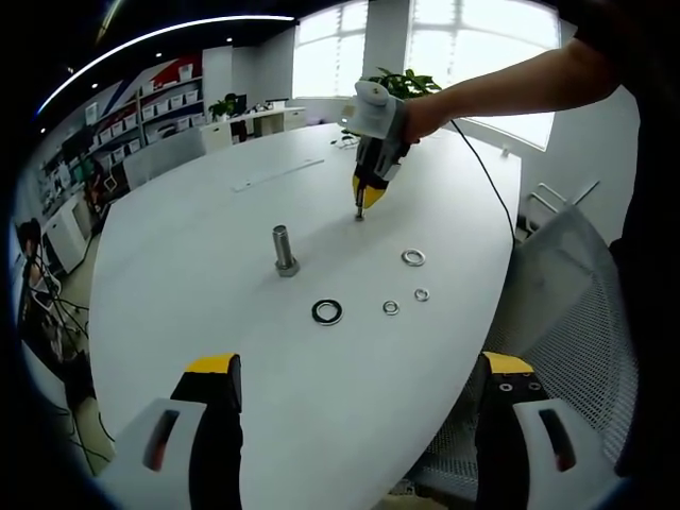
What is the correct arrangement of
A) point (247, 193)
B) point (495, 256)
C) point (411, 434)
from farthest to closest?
point (247, 193) → point (495, 256) → point (411, 434)

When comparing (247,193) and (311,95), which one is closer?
(247,193)

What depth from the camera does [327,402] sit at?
17.3 centimetres

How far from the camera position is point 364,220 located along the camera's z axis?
39.3 cm

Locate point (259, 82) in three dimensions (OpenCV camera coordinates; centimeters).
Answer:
(-195.7, -374.0, 331.9)

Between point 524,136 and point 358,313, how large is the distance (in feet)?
8.602

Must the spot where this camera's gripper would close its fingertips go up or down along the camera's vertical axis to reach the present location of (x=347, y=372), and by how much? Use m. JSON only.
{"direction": "down", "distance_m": 0.049}

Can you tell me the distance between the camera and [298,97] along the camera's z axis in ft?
10.485

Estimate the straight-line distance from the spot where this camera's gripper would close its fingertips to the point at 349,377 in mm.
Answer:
94

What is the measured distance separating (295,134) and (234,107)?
8.682 ft

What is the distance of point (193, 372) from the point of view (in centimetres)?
7.5

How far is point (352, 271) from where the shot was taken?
0.299 meters

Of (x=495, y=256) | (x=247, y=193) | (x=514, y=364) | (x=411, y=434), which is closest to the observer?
(x=514, y=364)

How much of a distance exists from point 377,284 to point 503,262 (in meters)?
0.235

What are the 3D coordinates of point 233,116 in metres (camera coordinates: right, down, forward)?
(-1.736, -2.087, 2.428)

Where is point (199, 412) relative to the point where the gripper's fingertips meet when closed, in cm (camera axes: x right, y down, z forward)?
(-6.0, -0.2, -6.2)

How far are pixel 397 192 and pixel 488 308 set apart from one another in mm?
330

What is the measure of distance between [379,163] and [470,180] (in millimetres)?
486

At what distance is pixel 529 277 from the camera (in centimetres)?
27.4

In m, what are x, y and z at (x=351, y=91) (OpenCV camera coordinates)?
(-0.024, -2.538, 2.702)

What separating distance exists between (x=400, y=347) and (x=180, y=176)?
2.950 feet

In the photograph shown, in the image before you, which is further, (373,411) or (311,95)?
(311,95)

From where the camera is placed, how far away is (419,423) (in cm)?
15.7

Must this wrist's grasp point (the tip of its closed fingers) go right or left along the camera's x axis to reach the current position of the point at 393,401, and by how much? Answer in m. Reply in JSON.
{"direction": "right", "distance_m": 0.034}

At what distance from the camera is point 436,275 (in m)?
0.299

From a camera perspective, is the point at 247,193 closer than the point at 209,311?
No

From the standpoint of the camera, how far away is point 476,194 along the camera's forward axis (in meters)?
0.537
